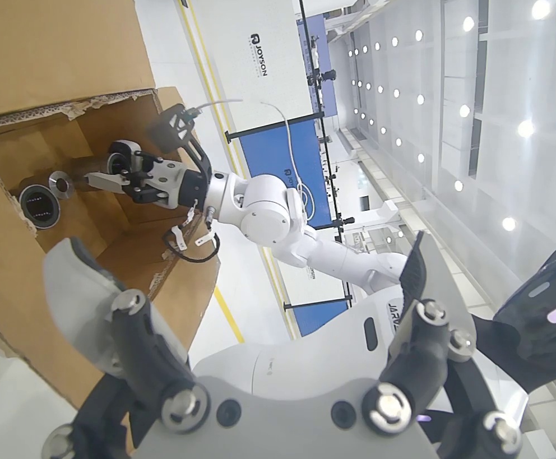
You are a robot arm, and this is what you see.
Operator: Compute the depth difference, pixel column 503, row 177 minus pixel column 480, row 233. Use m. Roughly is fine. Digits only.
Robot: -0.8
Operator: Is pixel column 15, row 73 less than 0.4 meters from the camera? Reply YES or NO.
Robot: YES
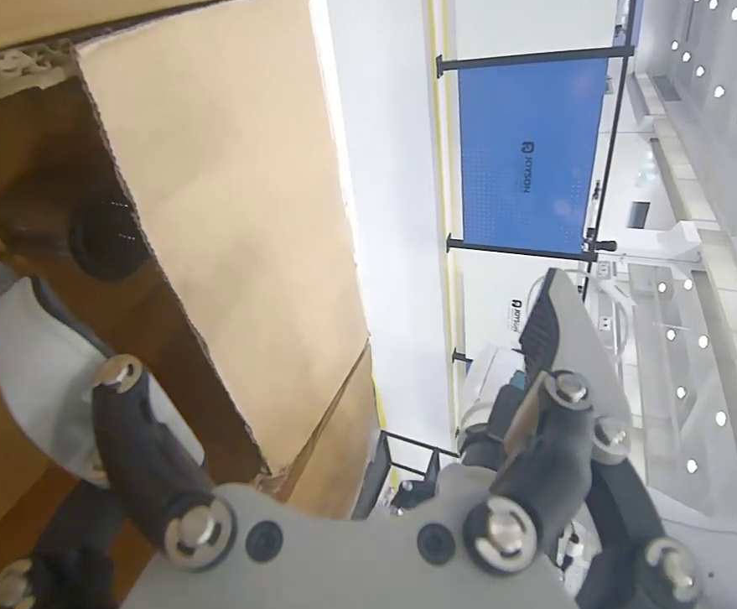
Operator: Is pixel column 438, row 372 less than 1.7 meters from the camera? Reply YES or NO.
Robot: NO
